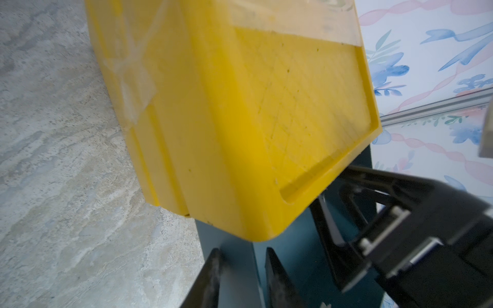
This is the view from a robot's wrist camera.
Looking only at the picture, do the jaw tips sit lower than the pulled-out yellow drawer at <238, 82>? yes
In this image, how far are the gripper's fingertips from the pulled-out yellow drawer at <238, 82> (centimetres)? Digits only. 8.3
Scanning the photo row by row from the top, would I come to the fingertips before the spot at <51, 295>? yes
